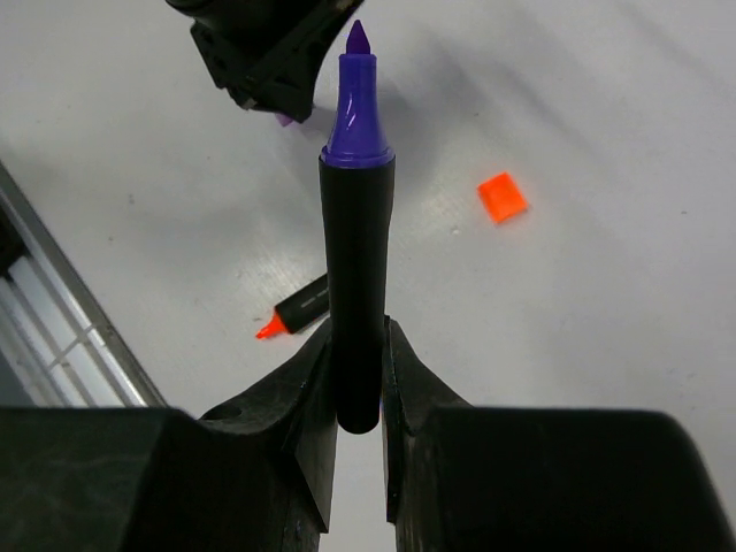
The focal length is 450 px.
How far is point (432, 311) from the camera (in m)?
0.350
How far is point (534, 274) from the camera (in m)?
0.338
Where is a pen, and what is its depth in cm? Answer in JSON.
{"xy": [303, 307], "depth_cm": 35.4}
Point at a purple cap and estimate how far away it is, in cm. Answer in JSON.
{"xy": [357, 144], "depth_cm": 9.3}
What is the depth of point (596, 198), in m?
0.334
